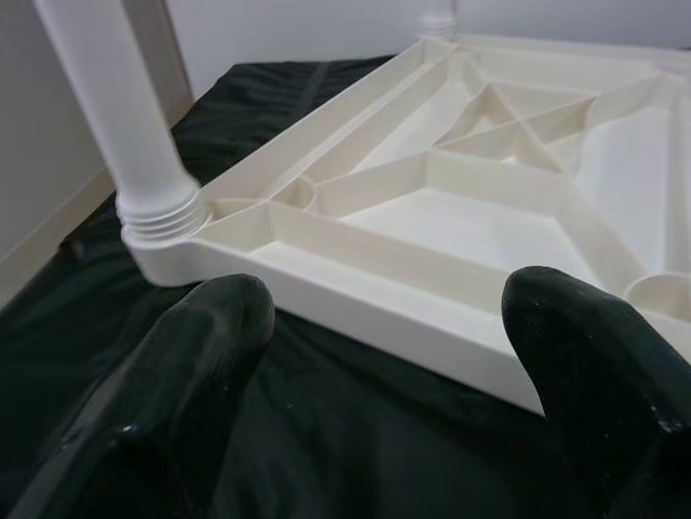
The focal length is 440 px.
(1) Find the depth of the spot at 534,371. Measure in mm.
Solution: I'd say 88 millimetres.
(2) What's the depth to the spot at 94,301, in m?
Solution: 0.289 metres from the camera.
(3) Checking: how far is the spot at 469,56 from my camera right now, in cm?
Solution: 52.0 centimetres or so.
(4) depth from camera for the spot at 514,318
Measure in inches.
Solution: Roughly 3.7 inches from the viewpoint.
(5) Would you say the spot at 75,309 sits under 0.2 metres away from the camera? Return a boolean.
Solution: False
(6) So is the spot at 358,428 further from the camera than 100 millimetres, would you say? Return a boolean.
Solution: True
